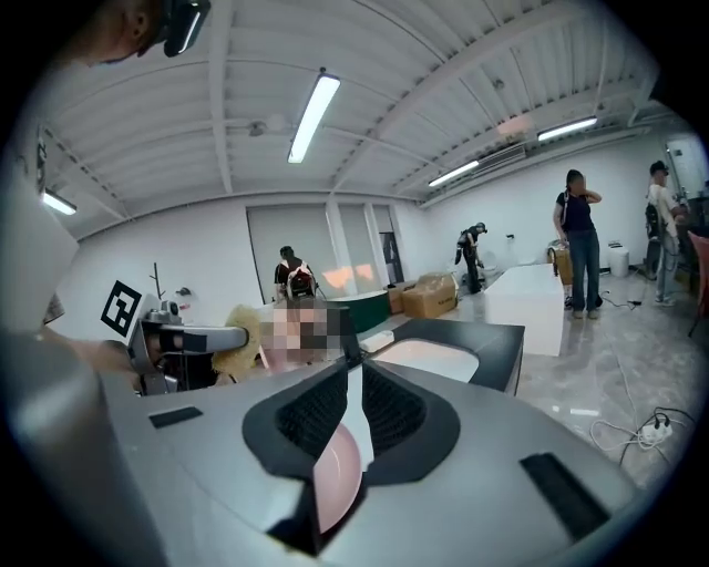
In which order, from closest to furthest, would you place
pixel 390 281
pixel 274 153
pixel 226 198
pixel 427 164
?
pixel 274 153 → pixel 226 198 → pixel 427 164 → pixel 390 281

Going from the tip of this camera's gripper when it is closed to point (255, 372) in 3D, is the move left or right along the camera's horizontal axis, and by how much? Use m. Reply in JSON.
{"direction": "left", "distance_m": 1.383}

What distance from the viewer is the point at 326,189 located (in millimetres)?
3138

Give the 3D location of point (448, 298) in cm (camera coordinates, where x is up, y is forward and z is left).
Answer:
(-30.7, 265.3, -161.0)

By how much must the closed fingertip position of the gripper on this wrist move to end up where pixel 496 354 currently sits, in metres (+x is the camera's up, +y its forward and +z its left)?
(-0.148, 0.244, -0.392)

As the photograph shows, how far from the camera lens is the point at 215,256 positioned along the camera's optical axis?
2.247m

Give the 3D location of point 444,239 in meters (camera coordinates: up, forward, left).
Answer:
(1.220, 4.578, -2.698)

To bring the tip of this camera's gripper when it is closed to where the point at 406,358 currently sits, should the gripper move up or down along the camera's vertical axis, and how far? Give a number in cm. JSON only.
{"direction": "down", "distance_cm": 20.2}

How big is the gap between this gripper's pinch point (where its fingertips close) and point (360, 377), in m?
0.425

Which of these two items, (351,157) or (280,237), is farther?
(280,237)

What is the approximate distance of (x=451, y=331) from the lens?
565 millimetres

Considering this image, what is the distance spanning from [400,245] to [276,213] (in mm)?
3152

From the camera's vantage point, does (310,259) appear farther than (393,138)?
Yes

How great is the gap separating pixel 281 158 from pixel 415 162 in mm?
2599

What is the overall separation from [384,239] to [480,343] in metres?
4.143

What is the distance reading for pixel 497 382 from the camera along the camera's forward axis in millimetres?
267

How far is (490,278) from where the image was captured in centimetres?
328.2

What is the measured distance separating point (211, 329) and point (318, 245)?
3.304m

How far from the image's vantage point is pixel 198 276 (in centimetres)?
209.0

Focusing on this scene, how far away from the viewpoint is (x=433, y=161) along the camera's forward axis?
2930 millimetres

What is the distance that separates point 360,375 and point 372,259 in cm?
362.6

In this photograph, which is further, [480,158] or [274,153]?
[480,158]

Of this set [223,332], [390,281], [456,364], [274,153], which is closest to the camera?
[223,332]

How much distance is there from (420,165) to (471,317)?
320.9 cm

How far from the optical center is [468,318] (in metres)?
2.275

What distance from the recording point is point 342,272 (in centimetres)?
347.0

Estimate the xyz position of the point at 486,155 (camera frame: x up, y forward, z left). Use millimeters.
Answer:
(2706, 2544, -2866)
